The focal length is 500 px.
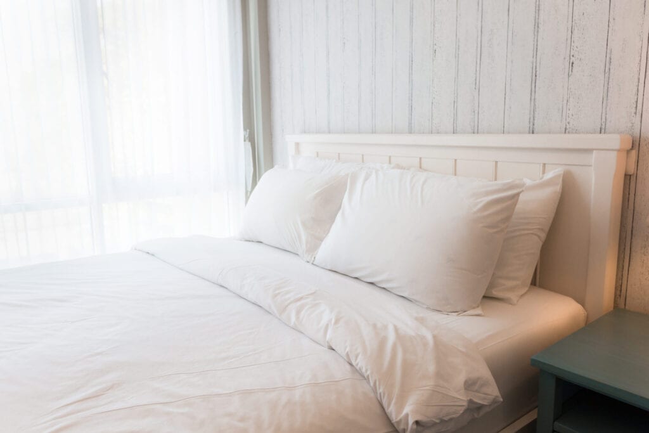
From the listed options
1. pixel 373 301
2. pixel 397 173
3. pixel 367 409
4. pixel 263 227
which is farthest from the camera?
pixel 263 227

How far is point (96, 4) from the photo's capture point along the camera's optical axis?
254 cm

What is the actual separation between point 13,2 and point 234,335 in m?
2.04

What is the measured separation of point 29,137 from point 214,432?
2.08 m

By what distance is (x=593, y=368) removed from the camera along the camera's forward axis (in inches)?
46.8

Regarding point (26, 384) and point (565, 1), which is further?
point (565, 1)

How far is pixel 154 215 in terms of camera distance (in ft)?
9.43

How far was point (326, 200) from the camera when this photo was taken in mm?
2061

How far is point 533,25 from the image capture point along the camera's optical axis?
1680mm

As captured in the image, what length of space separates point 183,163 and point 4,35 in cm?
105

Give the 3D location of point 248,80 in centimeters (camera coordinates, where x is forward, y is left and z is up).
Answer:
(312, 48, 85)

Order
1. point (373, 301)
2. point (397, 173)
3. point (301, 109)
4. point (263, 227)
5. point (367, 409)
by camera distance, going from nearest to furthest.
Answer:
point (367, 409) < point (373, 301) < point (397, 173) < point (263, 227) < point (301, 109)

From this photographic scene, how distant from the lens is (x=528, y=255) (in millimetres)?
1587

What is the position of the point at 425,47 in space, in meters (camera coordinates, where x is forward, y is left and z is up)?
(2.05, -0.42, 0.70)

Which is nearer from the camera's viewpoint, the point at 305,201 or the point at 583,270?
the point at 583,270

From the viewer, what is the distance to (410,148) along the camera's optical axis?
2.10 m

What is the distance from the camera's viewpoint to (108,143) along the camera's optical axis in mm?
2664

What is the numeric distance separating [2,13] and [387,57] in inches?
69.9

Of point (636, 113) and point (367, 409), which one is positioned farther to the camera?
point (636, 113)

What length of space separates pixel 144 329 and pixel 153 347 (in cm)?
12

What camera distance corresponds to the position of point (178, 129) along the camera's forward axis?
289 cm

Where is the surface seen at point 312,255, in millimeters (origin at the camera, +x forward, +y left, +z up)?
(1988, 49, -154)

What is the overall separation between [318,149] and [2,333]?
1.71 meters
